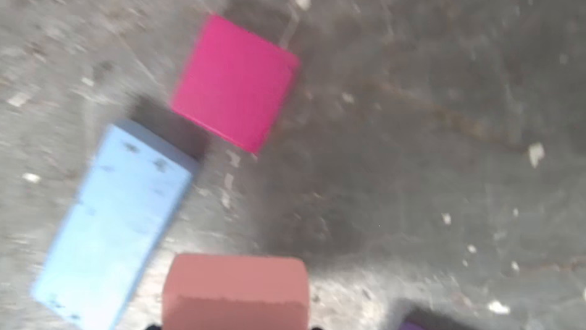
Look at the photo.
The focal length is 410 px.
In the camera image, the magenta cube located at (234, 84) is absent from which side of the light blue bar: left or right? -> left
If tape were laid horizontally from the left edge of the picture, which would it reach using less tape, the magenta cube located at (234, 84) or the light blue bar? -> the light blue bar
